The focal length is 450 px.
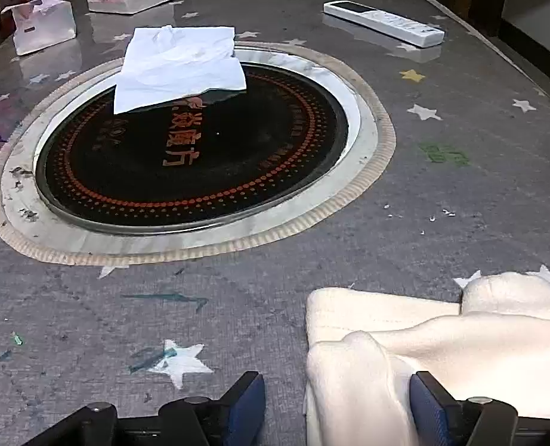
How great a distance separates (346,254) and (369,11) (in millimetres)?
398

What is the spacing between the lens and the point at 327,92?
36.0 cm

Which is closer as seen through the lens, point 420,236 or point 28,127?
point 420,236

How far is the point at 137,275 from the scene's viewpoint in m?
0.22

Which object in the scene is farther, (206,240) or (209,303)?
(206,240)

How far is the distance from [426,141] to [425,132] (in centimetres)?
1.4

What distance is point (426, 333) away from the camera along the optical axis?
149 millimetres

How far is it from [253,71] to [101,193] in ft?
0.64

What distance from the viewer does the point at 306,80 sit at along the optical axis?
1.242ft

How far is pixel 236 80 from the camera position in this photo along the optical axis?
374mm

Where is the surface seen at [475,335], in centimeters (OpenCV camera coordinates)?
(7.3, 4.1, 14.8)

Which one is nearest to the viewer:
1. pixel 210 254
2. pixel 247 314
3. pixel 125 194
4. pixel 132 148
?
pixel 247 314

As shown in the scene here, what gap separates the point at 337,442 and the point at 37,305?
16.5 cm

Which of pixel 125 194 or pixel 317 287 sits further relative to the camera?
pixel 125 194

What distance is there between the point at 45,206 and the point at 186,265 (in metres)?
0.12

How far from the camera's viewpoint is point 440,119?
325 mm

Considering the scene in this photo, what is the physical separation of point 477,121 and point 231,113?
0.639ft

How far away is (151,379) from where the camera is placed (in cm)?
17.3

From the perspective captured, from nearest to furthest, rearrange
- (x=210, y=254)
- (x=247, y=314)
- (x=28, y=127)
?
1. (x=247, y=314)
2. (x=210, y=254)
3. (x=28, y=127)

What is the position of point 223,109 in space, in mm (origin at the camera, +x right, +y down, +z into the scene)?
(-42, -90, 344)

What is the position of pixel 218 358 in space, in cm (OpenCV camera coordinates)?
(-2.5, 5.6, 18.0)

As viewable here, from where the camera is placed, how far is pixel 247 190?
0.871ft

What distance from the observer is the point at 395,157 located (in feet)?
0.93
